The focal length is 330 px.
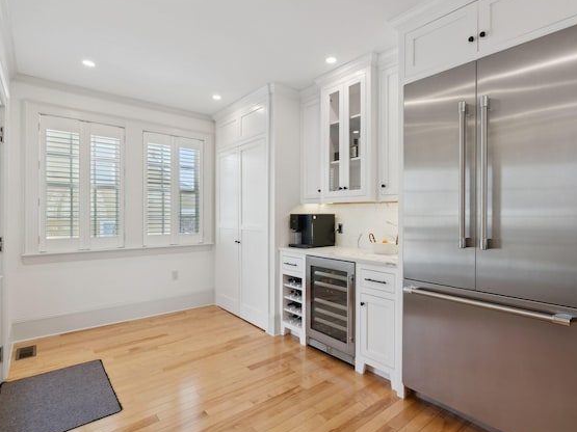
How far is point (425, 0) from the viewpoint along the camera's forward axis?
216 cm

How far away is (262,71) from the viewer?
3.33 m

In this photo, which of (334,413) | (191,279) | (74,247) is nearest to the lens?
(334,413)

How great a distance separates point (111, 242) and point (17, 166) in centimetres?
121

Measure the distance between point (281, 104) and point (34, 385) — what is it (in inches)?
133

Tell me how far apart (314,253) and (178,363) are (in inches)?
62.6

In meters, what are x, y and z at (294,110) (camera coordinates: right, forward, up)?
(0.08, 3.79, 1.22)

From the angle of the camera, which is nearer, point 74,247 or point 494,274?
point 494,274

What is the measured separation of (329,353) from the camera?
10.1 ft

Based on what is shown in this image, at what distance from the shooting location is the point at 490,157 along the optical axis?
1871 millimetres

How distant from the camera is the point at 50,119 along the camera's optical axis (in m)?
3.70

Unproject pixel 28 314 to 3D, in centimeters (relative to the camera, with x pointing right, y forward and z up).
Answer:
(-276, 357, -105)

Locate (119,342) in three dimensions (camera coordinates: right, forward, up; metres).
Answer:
(-1.78, 3.49, -1.33)

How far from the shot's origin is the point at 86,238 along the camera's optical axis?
3877 millimetres

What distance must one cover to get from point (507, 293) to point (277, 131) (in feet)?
8.72

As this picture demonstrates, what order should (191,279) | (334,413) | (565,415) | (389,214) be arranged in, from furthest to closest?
(191,279) > (389,214) > (334,413) > (565,415)

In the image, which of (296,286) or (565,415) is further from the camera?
(296,286)

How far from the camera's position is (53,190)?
12.2ft

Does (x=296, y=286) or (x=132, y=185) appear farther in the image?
(x=132, y=185)

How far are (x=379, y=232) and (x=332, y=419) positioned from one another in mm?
1779

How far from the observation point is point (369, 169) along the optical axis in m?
2.92

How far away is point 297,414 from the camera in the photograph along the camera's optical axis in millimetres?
2184

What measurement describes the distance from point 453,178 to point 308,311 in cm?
192
